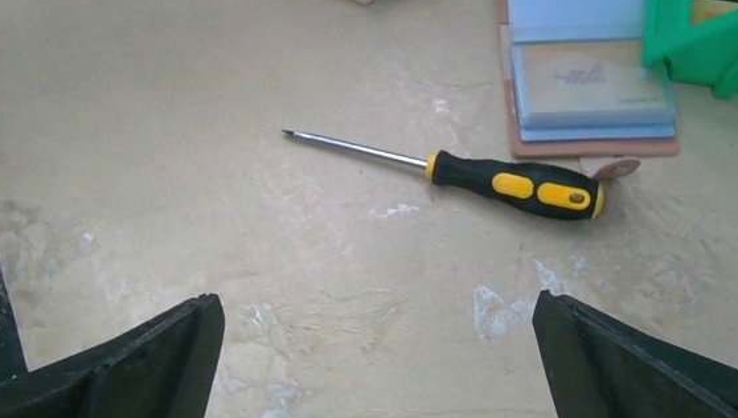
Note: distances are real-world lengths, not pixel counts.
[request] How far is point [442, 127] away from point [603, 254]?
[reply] Roughly 12.6 cm in a straight line.
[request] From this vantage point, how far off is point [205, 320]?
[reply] I'd estimate 13.7 cm.
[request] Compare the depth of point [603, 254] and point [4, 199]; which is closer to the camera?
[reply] That's point [603, 254].
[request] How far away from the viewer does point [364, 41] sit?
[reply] 40.4 cm from the camera.
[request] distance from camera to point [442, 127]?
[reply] It's about 37.3 cm away.
